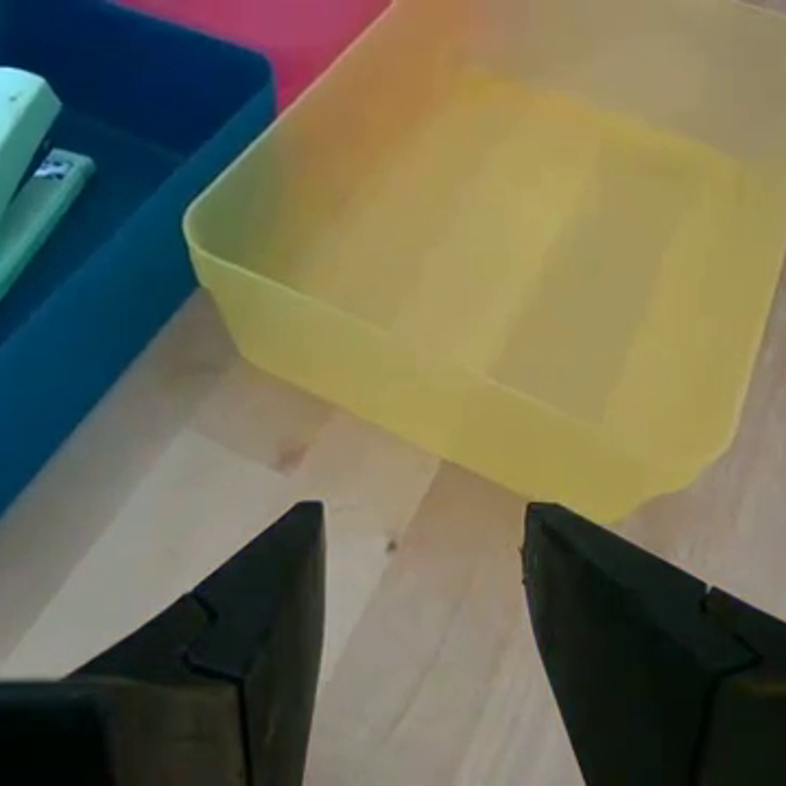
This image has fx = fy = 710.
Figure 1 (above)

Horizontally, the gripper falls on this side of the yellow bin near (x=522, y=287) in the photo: left
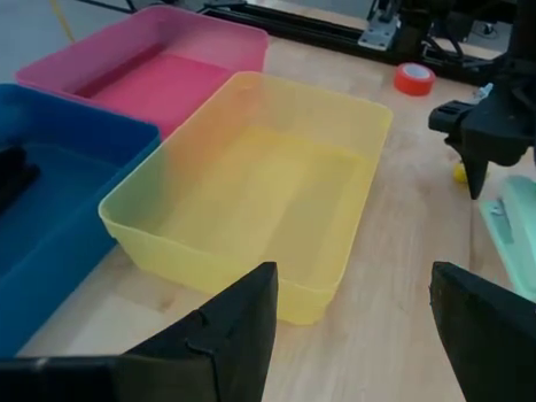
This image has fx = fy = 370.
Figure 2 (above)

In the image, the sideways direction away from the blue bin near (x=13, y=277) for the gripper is right.
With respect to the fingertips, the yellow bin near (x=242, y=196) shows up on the left side of the frame.
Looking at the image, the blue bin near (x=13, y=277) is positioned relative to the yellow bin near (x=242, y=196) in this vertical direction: down.
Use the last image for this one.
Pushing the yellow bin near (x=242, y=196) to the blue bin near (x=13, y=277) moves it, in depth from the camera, closer
